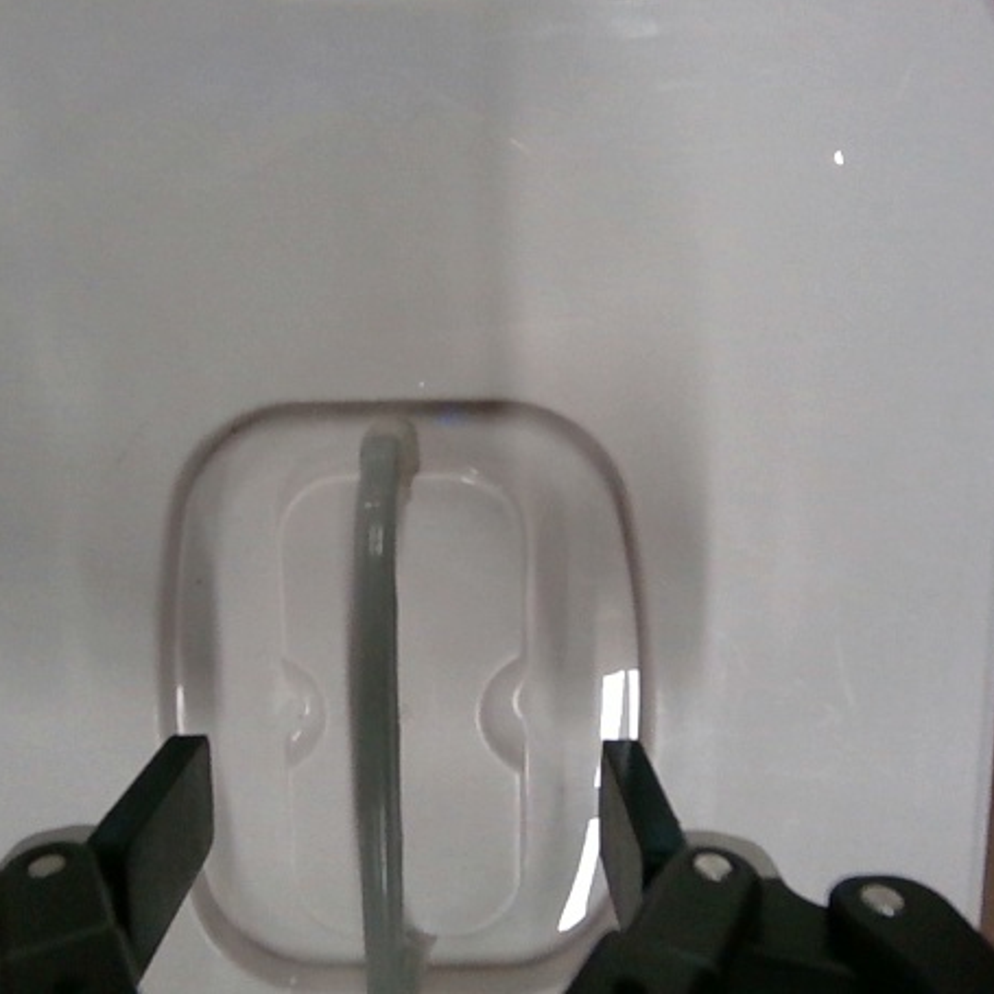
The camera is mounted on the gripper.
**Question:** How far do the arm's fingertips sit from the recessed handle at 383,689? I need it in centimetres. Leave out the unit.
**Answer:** 2.2

